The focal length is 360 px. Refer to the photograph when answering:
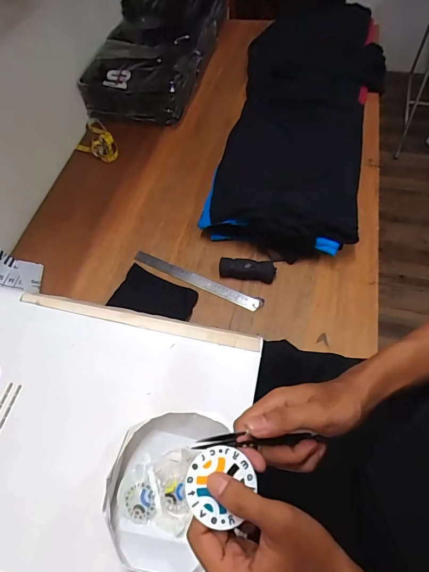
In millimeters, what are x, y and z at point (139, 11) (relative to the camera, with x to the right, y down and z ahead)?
(-254, -931, 1208)

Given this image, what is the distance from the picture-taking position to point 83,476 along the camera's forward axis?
50.3 centimetres

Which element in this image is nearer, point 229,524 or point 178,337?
point 229,524

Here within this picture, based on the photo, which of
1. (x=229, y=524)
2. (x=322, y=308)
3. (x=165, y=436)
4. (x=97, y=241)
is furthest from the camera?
(x=97, y=241)

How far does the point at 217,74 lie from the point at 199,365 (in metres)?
1.015

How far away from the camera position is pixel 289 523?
0.869 ft

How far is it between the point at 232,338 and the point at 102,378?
0.217m

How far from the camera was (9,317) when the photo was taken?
61.7 centimetres

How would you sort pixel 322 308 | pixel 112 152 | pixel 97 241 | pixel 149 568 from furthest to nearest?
pixel 112 152 > pixel 97 241 > pixel 322 308 > pixel 149 568

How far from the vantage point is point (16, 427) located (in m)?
0.533

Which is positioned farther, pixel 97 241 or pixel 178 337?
pixel 97 241

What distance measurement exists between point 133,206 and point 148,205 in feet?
0.135

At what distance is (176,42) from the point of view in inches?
45.82

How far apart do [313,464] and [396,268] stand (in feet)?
5.336

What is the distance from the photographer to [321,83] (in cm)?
118.3

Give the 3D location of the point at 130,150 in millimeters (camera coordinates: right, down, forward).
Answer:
(-254, -408, 1073)

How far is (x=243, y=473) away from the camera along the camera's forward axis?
0.978 feet

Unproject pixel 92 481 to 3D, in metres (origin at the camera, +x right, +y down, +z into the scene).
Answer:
(-0.171, 0.274, 0.499)

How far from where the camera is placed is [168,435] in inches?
19.86

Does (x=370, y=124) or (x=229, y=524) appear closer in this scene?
(x=229, y=524)

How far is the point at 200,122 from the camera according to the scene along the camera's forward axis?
3.546 feet

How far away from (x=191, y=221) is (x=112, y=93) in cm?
50.0

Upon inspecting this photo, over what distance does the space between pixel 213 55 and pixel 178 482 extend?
128.5 cm
